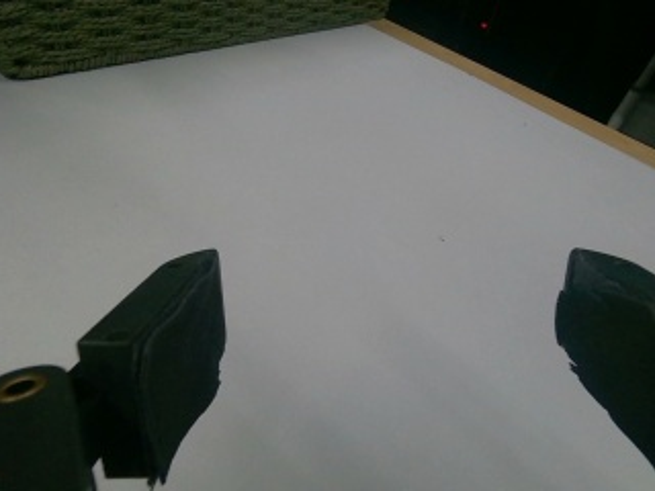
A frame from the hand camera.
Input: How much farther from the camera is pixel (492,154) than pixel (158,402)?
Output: about 249 millimeters
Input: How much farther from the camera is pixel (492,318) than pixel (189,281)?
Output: about 123 millimeters
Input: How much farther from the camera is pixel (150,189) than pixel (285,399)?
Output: about 71 millimeters
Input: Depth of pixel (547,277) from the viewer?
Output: about 231 millimeters
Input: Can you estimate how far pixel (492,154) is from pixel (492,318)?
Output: about 157 millimeters
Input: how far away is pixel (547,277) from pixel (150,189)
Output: about 213 millimeters
